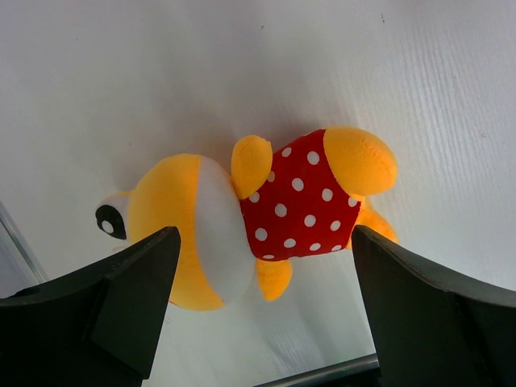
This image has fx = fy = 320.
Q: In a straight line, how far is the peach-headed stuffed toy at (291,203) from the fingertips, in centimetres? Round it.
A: 5 cm
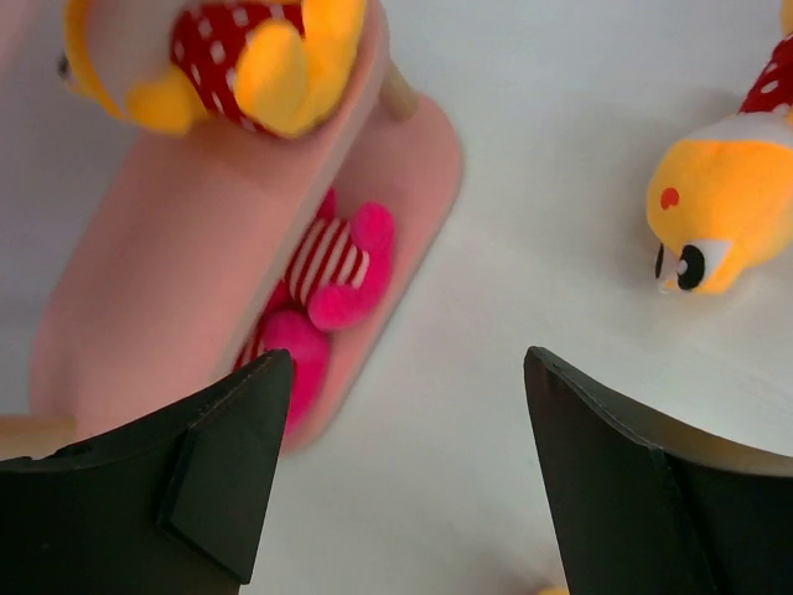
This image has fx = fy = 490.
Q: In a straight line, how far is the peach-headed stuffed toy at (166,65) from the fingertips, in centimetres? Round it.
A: 23 cm
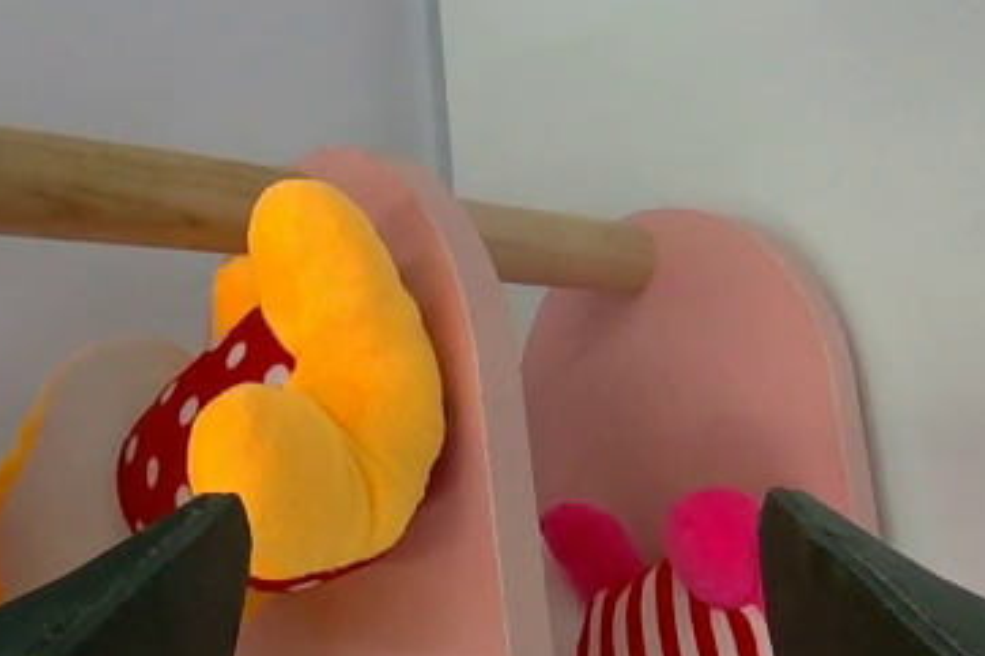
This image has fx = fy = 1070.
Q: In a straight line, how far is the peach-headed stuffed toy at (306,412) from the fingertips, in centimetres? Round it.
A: 10 cm
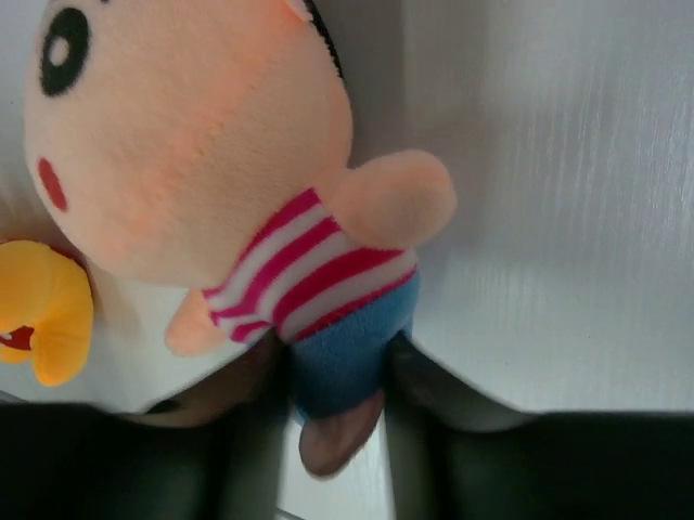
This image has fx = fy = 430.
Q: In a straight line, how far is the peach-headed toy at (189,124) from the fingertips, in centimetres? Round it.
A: 8 cm
